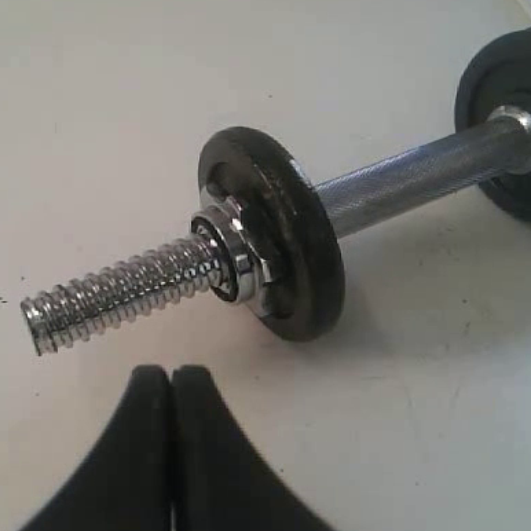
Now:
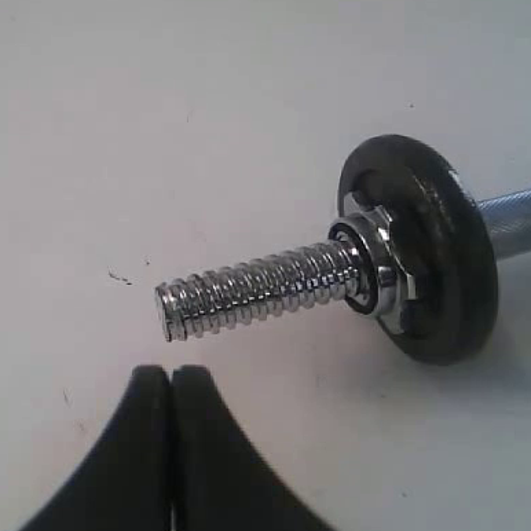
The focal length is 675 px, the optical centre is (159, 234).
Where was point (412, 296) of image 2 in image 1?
[268, 279]
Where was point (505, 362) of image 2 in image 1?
[365, 329]
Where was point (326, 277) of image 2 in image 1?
[188, 271]
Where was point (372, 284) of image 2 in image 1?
[231, 272]
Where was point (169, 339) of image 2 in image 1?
[39, 353]
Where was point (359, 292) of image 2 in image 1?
[223, 281]
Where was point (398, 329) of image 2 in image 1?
[262, 312]
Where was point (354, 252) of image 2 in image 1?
[212, 244]
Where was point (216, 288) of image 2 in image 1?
[81, 296]
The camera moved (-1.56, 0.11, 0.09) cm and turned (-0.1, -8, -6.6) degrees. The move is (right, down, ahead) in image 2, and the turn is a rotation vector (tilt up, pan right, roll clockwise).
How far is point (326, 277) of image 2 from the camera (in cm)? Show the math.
In image 1: (188, 271)
Lens distortion: small
With the camera's turn undone = (188, 271) rotated by (0.1, 8, 6.6) degrees = (279, 279)
Shift in x = 279 - 326 = -47 px
Pixels from centre = 279 - 159 = 120 px
Depth = (focal length * move right - pixels from centre * move ahead) / shift = (675 * (-1.56) - 120 * 0.09) / (-47) = (-1053 - 10.8) / (-47) = -1063.8 / (-47) = 22.6 cm
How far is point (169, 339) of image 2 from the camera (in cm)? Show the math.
In image 1: (39, 353)
Lens distortion: small
With the camera's turn undone = (39, 353) rotated by (0.1, 8, 6.6) degrees = (122, 341)
Shift in x = 122 - 169 = -47 px
Pixels from centre = 122 - 159 = -37 px
Depth = (focal length * move right - pixels from centre * move ahead) / shift = (675 * (-1.56) - (-37) * 0.09) / (-47) = (-1053 - (-3.33)) / (-47) = -1049.67 / (-47) = 22.3 cm
